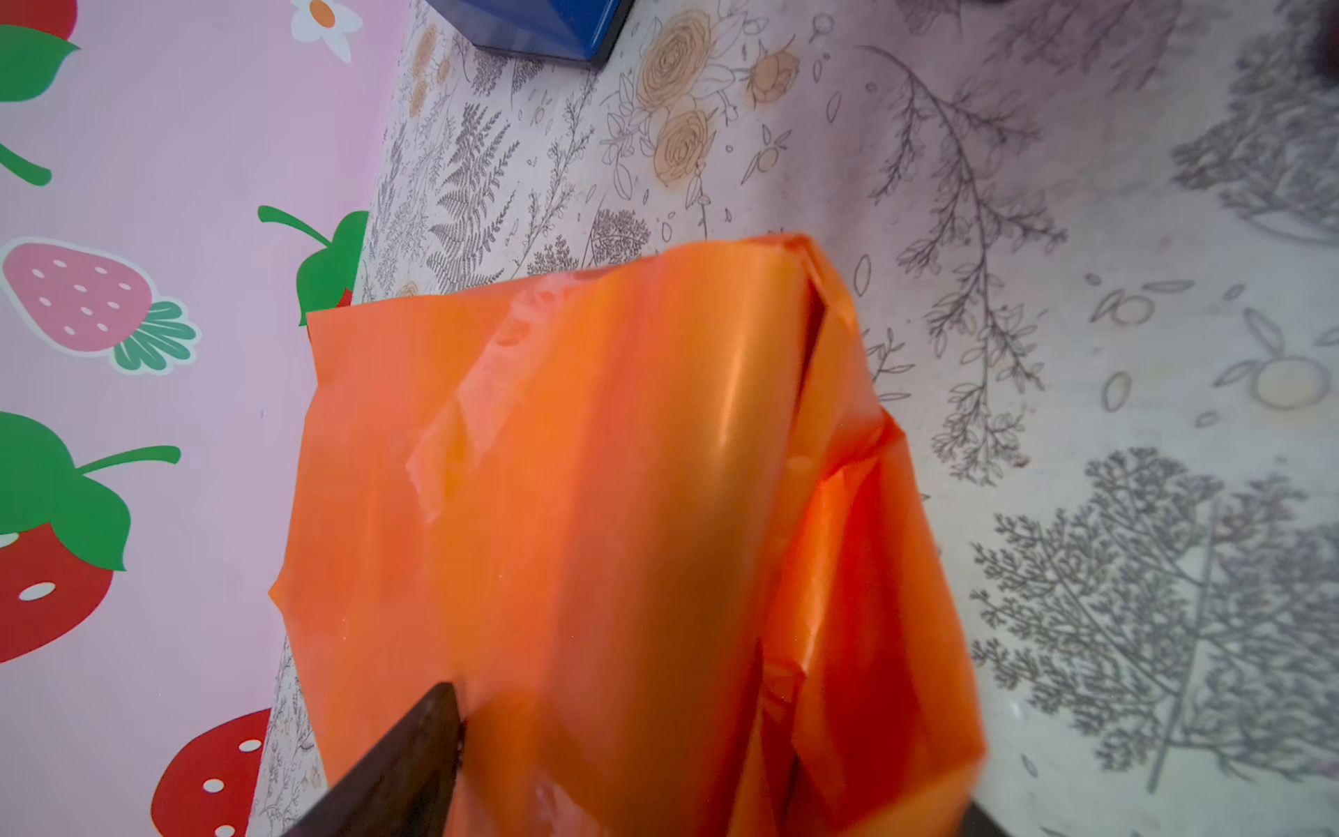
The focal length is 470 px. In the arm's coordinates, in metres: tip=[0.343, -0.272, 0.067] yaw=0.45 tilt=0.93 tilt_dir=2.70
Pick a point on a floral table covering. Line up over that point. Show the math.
Floral table covering: pixel (1057, 176)
Spot straight below the gripper: (772, 652)
Offset right in the image ~ 0.077 m
Offset up in the image ~ 0.106 m
Image right, in the arm's axes = (cos(yaw), sin(yaw)) = (cos(0.45), sin(0.45)) = (0.900, 0.435)
Image up, in the arm's axes = (-sin(yaw), cos(yaw)) = (-0.435, 0.900)
Move = offset right * image right + offset up * image up = 0.077 * (0.900, 0.435) + 0.106 * (-0.435, 0.900) = (0.023, 0.129) m
Target = tip + move = (0.343, -0.272) + (0.023, 0.129) = (0.366, -0.143) m
Distance to move = sqrt(0.023**2 + 0.129**2) = 0.131 m
Lined up already (within 0.02 m)? 0.131 >= 0.02, so no
